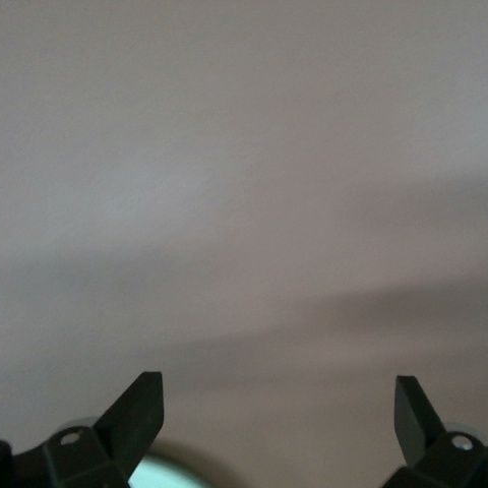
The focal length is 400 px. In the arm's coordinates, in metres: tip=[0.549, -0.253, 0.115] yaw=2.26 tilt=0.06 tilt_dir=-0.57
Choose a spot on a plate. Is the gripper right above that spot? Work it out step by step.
Plate: at (164, 474)
Going straight down, the gripper lands at: (299, 317)
Error right in the image ≈ -0.104 m
Error up in the image ≈ -0.119 m
Image right, in the arm's axes = (cos(yaw), sin(yaw)) = (cos(2.26), sin(2.26)) = (-0.636, 0.772)
Image up, in the arm's axes = (-sin(yaw), cos(yaw)) = (-0.772, -0.636)
Move = error right × image right + error up × image up = -0.104 × (-0.636, 0.772) + (-0.119) × (-0.772, -0.636) = (0.158, -0.005) m
Target = tip + move = (0.549, -0.253) + (0.158, -0.005) = (0.707, -0.258) m
Length of the move = √(0.158² + (-0.005)²) = 0.158 m
Lined up (within 0.02 m)? 0.158 ≥ 0.02, so no
